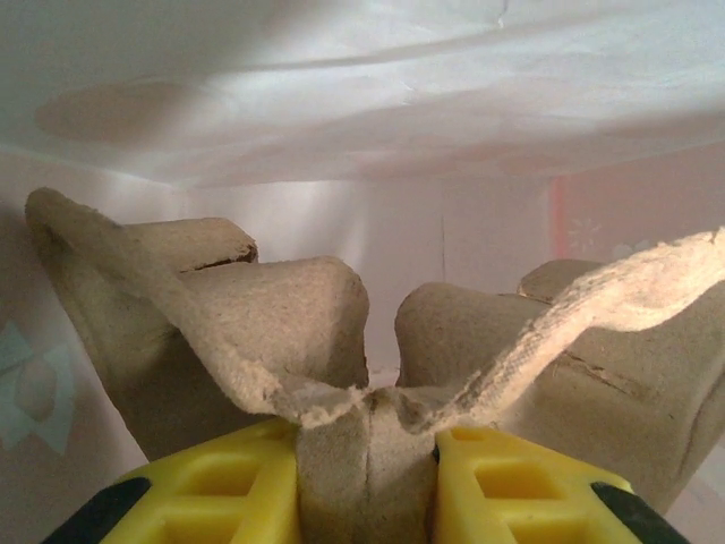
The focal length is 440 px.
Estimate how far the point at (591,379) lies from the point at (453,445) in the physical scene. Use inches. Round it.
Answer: Straight line: 3 in.
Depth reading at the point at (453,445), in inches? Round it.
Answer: Roughly 3 in.
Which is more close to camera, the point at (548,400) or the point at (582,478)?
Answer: That would be the point at (582,478).
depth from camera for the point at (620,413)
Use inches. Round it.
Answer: Roughly 5 in from the viewpoint.
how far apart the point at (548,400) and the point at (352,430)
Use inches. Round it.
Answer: Somewhere around 4 in.
